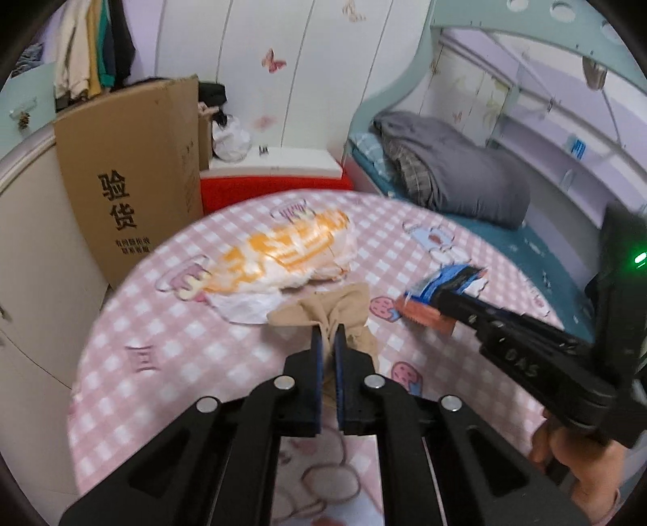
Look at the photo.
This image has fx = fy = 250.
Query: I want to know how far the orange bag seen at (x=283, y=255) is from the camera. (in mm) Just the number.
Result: 181
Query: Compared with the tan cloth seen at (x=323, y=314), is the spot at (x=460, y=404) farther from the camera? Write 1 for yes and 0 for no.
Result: 0
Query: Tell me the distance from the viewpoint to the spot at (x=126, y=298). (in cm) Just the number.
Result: 15.9
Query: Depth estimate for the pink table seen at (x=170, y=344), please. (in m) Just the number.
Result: 0.147
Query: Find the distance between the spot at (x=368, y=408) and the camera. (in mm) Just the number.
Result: 69
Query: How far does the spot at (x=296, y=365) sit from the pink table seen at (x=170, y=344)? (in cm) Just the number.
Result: 11.6
